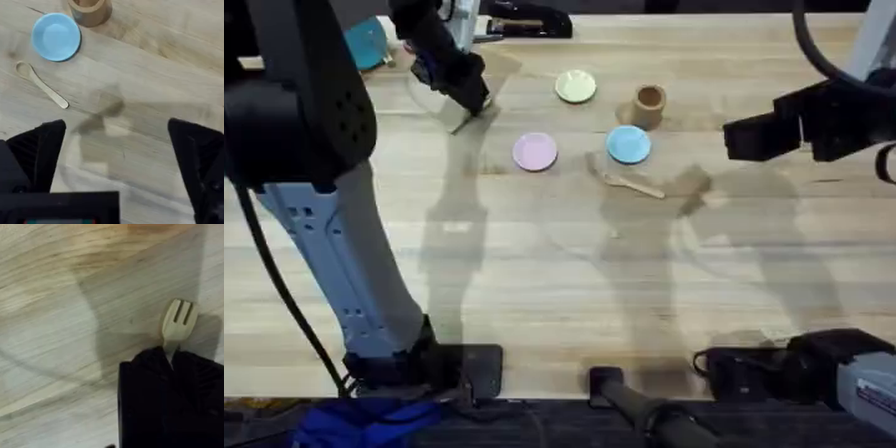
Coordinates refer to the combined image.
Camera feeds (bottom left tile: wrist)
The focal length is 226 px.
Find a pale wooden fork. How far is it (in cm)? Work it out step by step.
Pixel: (179, 320)
Edge pixels: (167, 352), (186, 300)
Size in the image = sqrt((186 - 167)**2 + (352 - 300)**2) = 55 px
Physical size ~ 5.0 cm
Distance from the camera = focal length * physical size / size in the image = 226 * 5.0 / 55 = 20.5 cm
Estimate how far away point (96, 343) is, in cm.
20.4
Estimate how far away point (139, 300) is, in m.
0.188
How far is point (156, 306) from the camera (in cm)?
19.0
